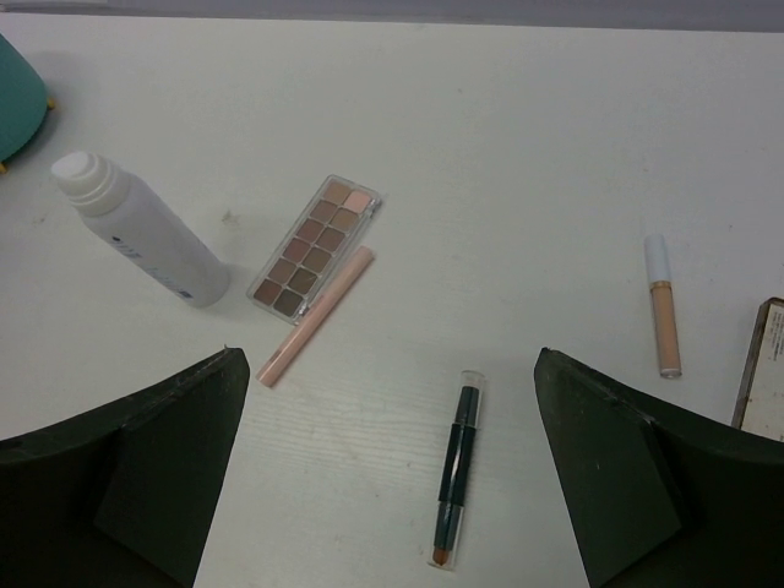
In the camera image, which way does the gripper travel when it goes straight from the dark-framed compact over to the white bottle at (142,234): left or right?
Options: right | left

left

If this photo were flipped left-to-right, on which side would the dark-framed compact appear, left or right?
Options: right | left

left

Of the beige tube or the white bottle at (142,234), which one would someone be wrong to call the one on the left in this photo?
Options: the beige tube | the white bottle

the beige tube

